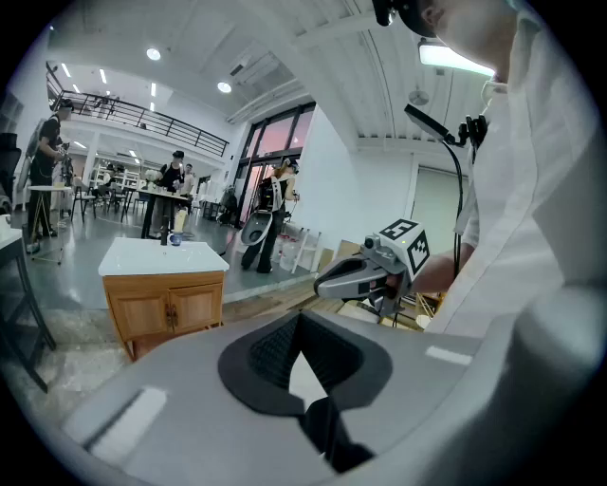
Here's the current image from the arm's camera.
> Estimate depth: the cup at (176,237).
~0.719 meters
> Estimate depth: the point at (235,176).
~5.486 meters
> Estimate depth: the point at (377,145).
~2.105 meters
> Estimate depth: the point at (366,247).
~0.241 meters
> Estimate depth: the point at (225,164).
~5.594 meters
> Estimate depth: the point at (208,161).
~5.182 meters
